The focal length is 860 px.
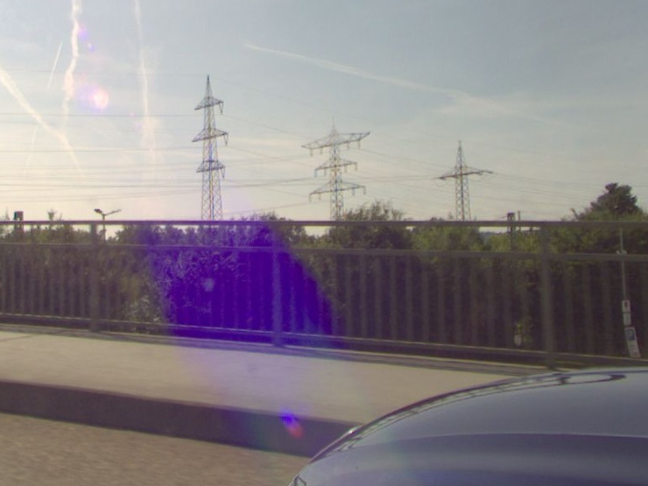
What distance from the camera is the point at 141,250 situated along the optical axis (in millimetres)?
9130

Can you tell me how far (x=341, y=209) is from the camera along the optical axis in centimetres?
5543

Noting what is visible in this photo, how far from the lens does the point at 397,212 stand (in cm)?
5473

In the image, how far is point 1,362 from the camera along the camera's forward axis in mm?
7073

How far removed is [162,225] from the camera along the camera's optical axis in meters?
9.06

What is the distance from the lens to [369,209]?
55.8 meters

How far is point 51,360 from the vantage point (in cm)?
725

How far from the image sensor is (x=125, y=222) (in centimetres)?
921

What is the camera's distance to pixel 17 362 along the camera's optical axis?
23.5ft

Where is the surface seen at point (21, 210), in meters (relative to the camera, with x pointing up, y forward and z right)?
(1.53, 41.56, -15.22)
